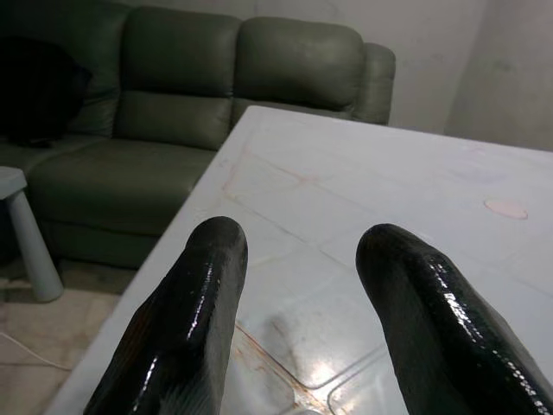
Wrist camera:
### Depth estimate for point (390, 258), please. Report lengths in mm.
83

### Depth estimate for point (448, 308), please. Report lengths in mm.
64

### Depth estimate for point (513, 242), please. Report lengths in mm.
368

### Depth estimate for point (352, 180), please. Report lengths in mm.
464

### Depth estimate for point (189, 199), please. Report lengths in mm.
355

